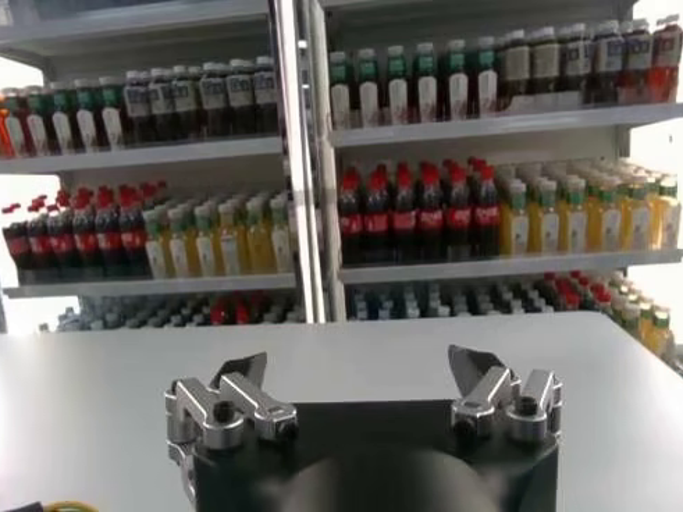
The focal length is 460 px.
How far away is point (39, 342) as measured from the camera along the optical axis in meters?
0.731

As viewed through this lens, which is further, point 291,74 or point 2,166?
point 2,166

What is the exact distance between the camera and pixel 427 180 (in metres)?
1.197

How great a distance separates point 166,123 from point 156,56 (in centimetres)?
36.8

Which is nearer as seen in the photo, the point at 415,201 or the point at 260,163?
the point at 415,201

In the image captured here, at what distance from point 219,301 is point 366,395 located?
99.2 cm

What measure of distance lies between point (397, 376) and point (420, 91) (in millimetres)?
839

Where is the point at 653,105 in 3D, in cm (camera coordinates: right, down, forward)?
(73.9, -35.8, 107.7)

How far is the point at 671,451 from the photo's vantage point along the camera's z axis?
0.380 metres

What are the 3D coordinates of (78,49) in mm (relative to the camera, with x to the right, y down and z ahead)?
(-802, -629, 1416)

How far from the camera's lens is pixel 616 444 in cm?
39.5

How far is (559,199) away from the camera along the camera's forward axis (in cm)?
116.1

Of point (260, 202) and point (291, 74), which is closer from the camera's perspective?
point (291, 74)

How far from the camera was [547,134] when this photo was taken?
56.50 inches

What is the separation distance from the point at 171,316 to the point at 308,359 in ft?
3.270

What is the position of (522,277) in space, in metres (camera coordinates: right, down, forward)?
(0.557, 0.066, 1.408)

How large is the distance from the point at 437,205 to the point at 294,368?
0.732 m

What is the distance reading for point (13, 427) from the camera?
0.504 metres

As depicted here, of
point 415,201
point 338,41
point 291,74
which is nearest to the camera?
point 291,74

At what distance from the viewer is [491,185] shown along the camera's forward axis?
3.795 ft

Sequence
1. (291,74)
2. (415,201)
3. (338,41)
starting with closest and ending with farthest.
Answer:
(291,74), (415,201), (338,41)

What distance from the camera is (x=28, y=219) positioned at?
1349 millimetres

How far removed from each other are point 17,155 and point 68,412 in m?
1.103
